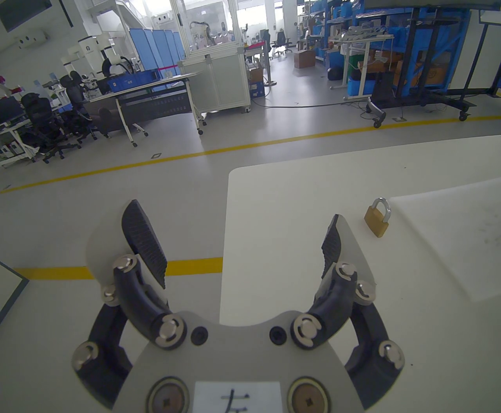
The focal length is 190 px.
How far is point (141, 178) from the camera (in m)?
2.076
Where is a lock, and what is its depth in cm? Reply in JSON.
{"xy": [378, 223], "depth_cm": 29.7}
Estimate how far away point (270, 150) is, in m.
2.023
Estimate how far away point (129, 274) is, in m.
0.074
